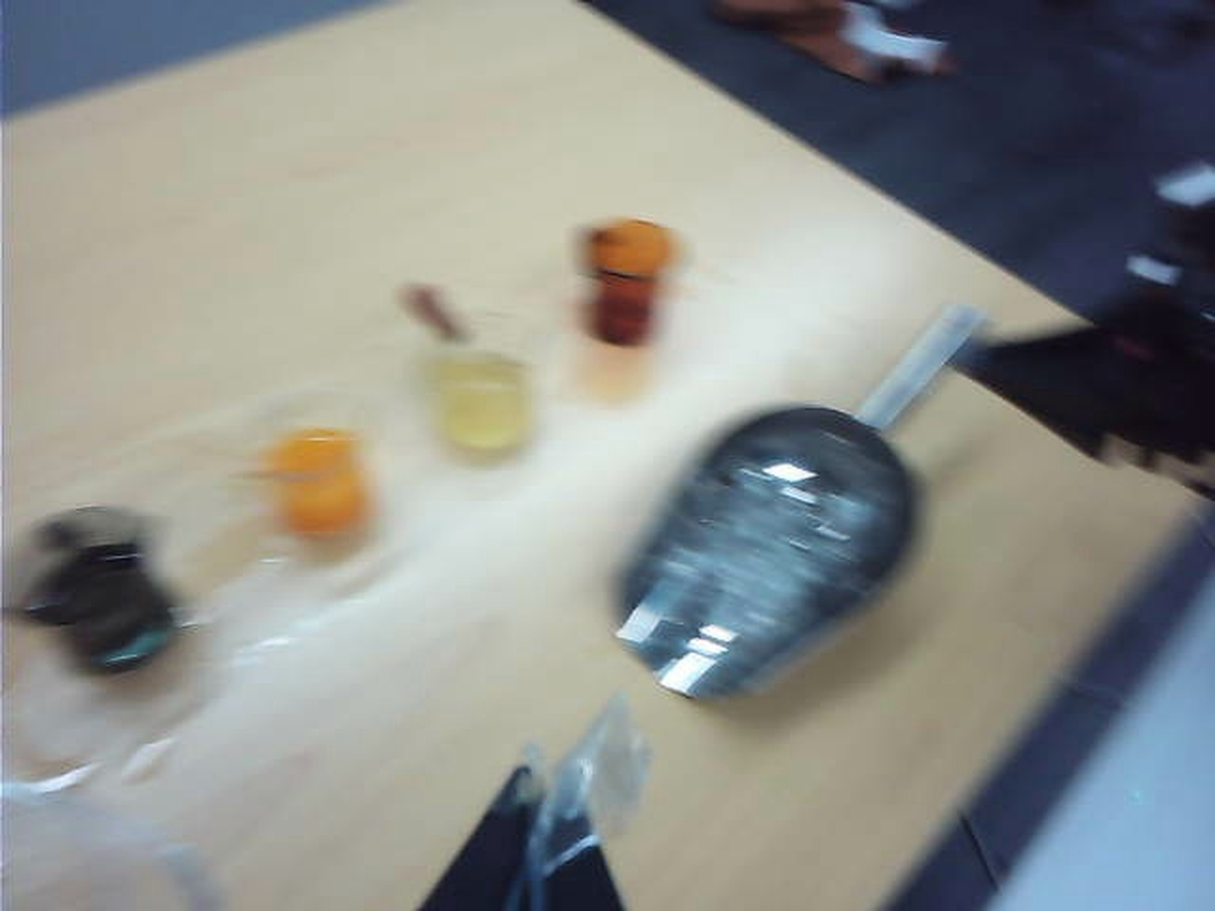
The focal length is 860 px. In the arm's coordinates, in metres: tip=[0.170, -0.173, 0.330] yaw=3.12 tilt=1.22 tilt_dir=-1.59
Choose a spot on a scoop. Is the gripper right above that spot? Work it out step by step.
Scoop: at (769, 551)
Where the gripper would land: below the image
Offset right in the image ≈ 0.088 m
Offset up in the image ≈ 0.227 m
Image right, in the arm's axes = (cos(yaw), sin(yaw)) = (cos(3.12), sin(3.12)) = (-1.000, 0.022)
Image up, in the arm's axes = (-sin(yaw), cos(yaw)) = (-0.022, -1.000)
Move = offset right × image right + offset up × image up = 0.088 × (-1.000, 0.022) + 0.227 × (-0.022, -1.000) = (-0.093, -0.225) m
New position = tip + move = (0.170, -0.173) + (-0.093, -0.225) = (0.077, -0.398) m
Distance to move = √((-0.093)² + (-0.225)²) = 0.243 m
Lined up (within 0.02 m)? 0.243 ≥ 0.02, so no
